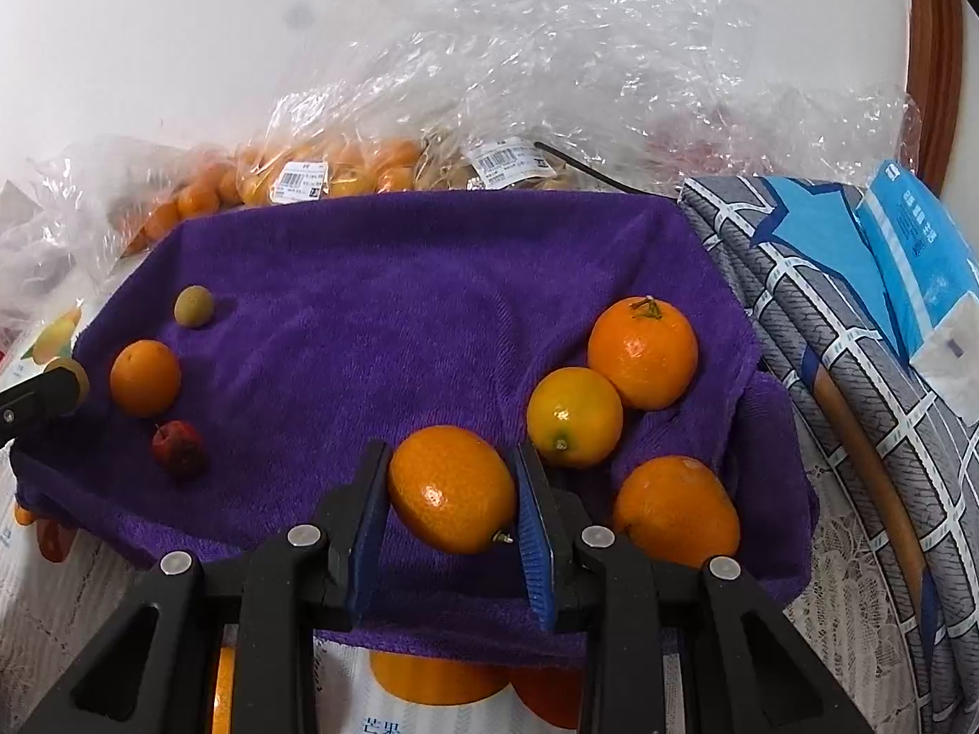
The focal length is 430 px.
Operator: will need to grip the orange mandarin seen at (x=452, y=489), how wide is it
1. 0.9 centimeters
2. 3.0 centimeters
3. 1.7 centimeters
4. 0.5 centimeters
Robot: 2
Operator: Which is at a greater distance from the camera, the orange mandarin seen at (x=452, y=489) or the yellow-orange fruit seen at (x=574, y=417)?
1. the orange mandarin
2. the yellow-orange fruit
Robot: 2
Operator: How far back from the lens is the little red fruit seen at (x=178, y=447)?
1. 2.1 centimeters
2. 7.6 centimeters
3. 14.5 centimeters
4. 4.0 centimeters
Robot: 3
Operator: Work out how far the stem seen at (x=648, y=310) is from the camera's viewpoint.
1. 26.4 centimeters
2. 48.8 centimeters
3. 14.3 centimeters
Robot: 3
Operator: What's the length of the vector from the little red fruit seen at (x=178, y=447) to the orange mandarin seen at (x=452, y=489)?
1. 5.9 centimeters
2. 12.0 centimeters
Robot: 2
